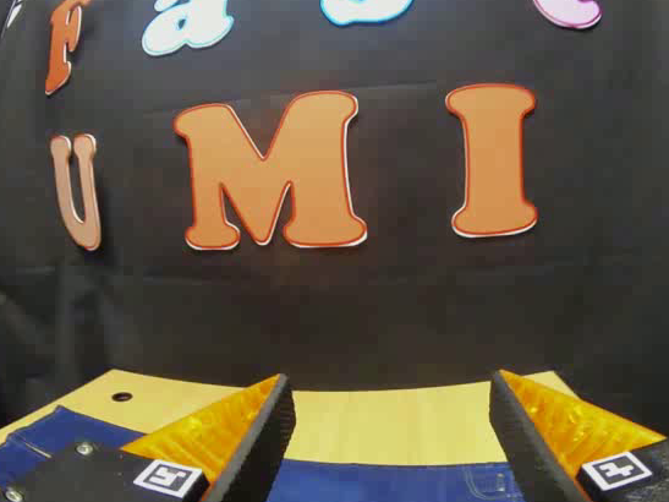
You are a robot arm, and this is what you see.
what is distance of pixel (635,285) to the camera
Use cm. Around 60.8cm.
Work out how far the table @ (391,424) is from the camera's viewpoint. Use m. The table @ (391,424) sits about 0.629m away.
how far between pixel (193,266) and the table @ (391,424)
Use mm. Around 495mm, point to point.
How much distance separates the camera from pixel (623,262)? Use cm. About 61.0cm from the camera.
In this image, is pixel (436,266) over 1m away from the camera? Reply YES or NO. NO
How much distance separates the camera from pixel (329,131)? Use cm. The depth is 61.8cm.
